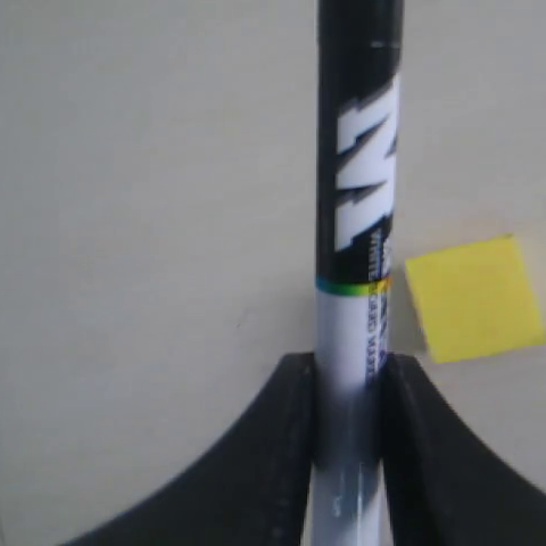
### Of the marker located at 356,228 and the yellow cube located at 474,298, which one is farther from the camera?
The yellow cube.

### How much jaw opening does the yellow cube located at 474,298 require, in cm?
6.1 centimeters.

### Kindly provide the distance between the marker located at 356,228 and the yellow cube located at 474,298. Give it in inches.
8.6 inches.

